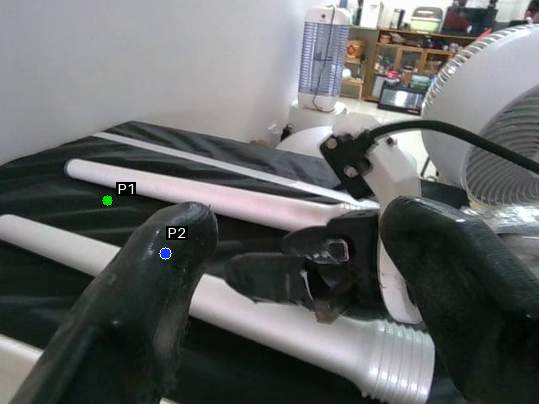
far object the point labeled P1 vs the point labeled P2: the point labeled P1
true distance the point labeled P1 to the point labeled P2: 42.2 centimetres
